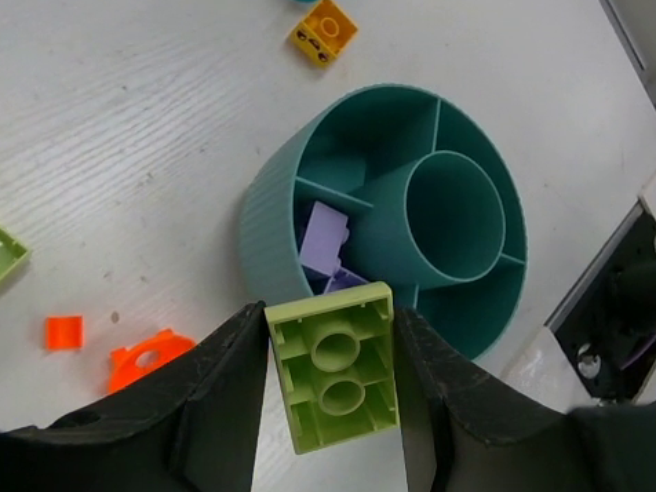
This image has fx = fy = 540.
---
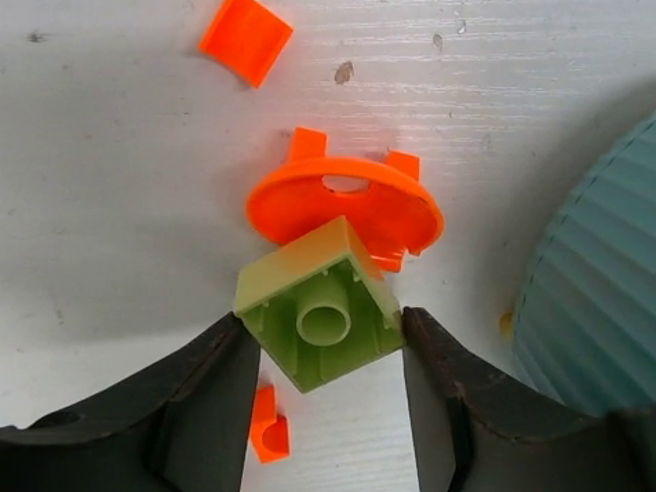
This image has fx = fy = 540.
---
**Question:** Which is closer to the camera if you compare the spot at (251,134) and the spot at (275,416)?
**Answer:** The spot at (251,134)

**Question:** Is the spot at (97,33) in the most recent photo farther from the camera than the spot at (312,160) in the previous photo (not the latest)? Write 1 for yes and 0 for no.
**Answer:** 0

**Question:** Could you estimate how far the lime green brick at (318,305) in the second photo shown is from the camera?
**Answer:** About 4.9 in

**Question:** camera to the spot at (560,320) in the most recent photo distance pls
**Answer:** About 4.7 in

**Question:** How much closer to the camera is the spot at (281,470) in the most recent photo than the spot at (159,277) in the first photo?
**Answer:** 4.3 in

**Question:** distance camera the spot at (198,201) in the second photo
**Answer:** About 5.7 in

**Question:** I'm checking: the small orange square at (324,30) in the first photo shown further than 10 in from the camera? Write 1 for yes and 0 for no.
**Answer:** 1

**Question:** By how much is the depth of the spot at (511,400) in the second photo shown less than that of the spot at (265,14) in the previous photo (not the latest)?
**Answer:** 10.9 in

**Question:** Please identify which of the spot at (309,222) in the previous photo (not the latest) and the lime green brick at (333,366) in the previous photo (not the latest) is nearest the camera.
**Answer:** The lime green brick at (333,366) in the previous photo (not the latest)

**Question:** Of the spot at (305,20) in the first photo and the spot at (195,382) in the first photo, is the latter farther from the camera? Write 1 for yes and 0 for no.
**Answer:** 0

